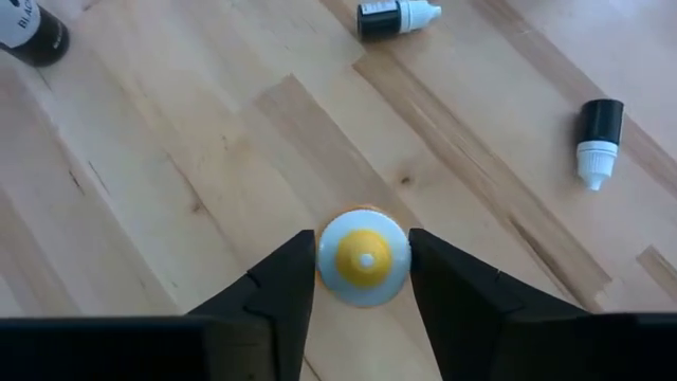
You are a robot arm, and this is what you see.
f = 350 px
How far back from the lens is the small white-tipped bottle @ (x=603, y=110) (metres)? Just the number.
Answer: 0.179
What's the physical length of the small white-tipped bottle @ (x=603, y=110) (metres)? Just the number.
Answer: 0.047
